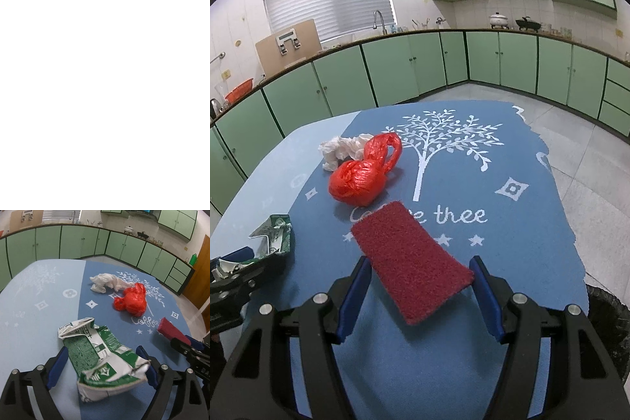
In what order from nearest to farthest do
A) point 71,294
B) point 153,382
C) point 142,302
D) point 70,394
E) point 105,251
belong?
point 153,382 → point 70,394 → point 142,302 → point 71,294 → point 105,251

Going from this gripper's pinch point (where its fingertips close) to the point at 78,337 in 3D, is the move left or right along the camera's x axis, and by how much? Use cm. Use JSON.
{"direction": "left", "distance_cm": 3.2}

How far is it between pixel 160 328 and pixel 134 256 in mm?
2276

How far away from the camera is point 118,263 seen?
205.7cm

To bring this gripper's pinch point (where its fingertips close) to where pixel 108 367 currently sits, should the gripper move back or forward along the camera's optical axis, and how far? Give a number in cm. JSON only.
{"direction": "back", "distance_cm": 4.9}

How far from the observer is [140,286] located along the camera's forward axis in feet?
0.70

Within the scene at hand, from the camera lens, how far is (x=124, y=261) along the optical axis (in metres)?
2.10

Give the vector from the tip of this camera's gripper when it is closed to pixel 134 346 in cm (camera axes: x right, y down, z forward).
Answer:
(5.3, 1.0, 2.5)

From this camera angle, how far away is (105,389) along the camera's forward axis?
2.52 inches

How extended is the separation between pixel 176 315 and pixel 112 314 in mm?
207

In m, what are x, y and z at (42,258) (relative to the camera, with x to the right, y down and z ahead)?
(-0.940, -0.870, 1.099)

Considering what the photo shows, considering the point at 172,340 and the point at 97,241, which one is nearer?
the point at 172,340

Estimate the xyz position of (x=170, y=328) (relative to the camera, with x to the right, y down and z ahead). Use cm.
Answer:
(12.4, 2.3, 15.6)

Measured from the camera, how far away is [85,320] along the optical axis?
0.438 ft

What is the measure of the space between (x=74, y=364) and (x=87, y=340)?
0.121ft

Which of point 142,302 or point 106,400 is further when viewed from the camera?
point 142,302

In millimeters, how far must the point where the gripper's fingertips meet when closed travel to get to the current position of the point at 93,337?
16

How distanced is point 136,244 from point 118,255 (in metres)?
0.56

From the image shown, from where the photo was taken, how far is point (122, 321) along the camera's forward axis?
184mm

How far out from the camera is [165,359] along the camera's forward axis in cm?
14.6

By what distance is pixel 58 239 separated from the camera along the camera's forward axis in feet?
3.56

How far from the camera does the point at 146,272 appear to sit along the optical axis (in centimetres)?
195.0

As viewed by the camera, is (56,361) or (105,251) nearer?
(56,361)

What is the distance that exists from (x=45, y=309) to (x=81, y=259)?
2.01 metres

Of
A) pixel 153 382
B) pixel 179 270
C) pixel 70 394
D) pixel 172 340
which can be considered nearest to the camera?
pixel 153 382

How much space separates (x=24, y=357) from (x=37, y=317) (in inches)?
3.01

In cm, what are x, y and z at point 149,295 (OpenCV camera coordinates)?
(13.9, -6.0, 28.1)
